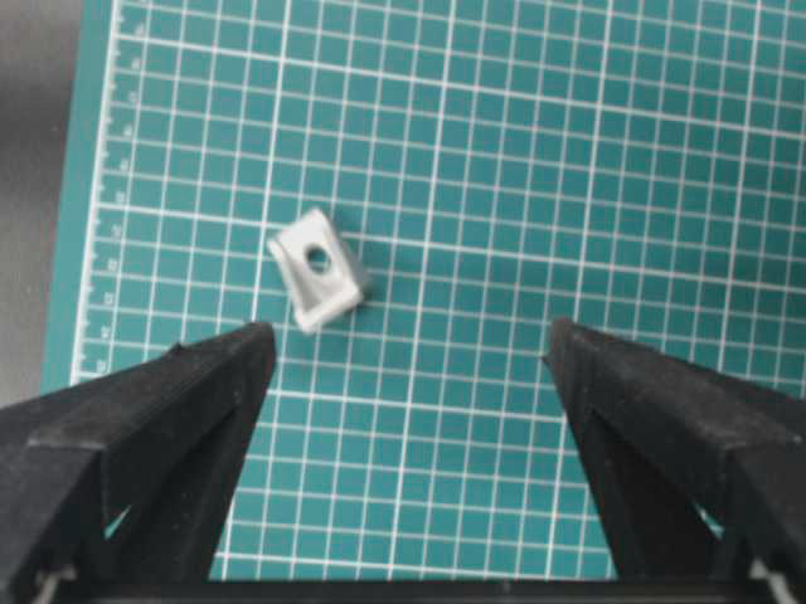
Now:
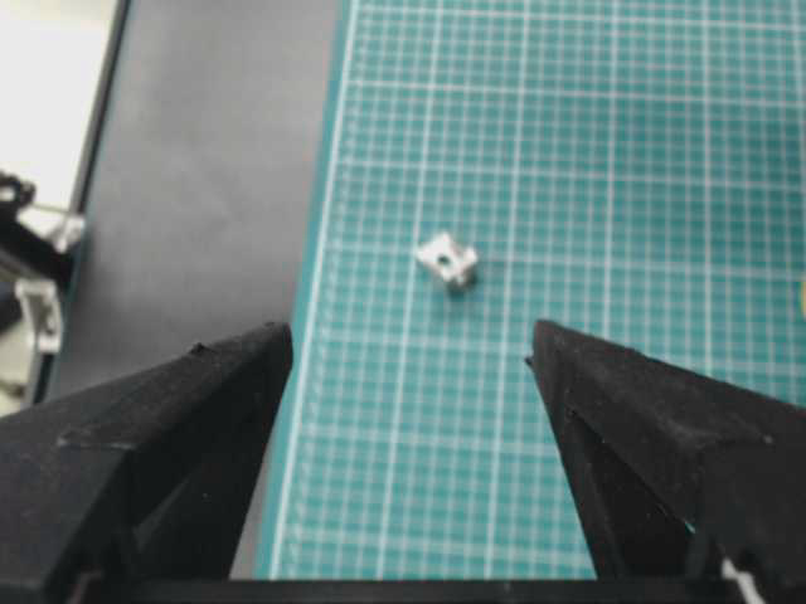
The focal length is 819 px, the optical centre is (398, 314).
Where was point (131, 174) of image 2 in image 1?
out of view
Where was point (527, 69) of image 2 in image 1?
out of view
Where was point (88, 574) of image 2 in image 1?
on the gripper
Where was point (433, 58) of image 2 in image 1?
out of view
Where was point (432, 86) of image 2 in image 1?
out of view
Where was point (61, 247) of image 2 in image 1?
out of view
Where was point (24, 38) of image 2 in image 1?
out of view
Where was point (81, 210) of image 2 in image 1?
out of view
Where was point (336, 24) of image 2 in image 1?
out of view
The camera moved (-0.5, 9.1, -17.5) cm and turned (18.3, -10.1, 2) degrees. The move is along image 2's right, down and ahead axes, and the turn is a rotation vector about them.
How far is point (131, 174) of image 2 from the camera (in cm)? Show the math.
In image 1: out of view, so can't triangulate
Depth by eye ≈ 43.2 cm
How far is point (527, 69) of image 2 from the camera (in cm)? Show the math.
In image 1: out of view, so can't triangulate
Depth by eye ≈ 42.7 cm
